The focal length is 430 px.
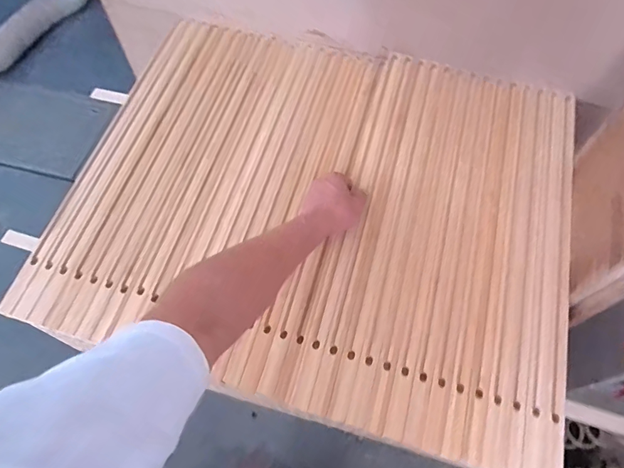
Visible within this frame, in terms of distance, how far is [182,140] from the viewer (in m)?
0.788

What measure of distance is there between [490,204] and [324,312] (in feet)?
1.046

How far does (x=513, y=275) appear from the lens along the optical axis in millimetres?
620

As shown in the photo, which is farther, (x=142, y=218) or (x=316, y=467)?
(x=316, y=467)

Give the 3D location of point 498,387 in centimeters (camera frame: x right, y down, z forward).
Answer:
(24.3, 20.0, 54.3)

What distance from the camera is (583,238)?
609 mm

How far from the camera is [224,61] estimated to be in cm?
88.0

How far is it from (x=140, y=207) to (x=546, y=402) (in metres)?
0.658

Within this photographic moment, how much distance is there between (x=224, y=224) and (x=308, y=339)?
0.236 meters

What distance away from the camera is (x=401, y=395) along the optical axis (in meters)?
0.538

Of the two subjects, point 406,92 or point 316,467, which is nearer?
point 406,92

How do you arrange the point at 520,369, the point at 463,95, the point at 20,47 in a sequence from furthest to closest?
1. the point at 20,47
2. the point at 463,95
3. the point at 520,369

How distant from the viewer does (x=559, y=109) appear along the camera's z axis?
78.6 centimetres

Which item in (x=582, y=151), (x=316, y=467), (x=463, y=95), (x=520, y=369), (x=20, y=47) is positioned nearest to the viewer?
(x=520, y=369)

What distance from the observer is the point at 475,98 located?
2.614 feet

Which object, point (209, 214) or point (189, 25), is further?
point (189, 25)

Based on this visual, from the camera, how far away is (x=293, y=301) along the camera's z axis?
0.625 m

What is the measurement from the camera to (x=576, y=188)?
68.5 cm

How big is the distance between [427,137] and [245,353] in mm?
463

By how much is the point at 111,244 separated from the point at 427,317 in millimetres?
490

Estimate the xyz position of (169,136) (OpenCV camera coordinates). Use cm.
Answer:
(-24.8, -16.7, 79.0)

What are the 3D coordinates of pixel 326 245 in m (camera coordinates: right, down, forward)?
(0.023, 0.019, 0.657)

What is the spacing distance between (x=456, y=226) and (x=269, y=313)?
31.1 cm
